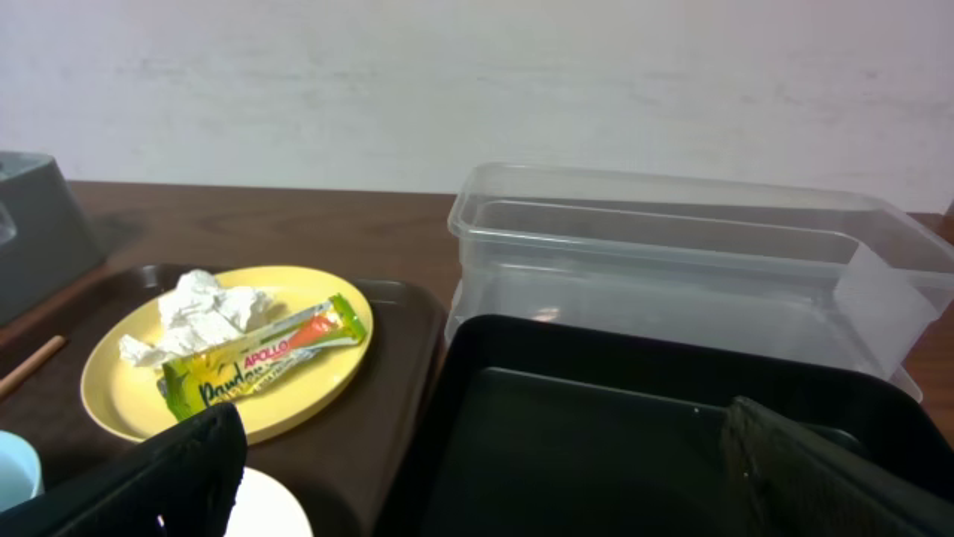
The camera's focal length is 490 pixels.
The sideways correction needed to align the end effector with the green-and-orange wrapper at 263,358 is 14.3cm left.
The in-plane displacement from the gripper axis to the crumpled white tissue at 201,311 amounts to 18.7cm left and 9.4cm down.
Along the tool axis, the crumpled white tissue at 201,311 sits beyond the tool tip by 21.4cm.
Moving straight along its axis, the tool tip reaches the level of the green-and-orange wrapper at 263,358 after 19.7cm.
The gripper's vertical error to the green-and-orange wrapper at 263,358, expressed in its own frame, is 12.1cm down.
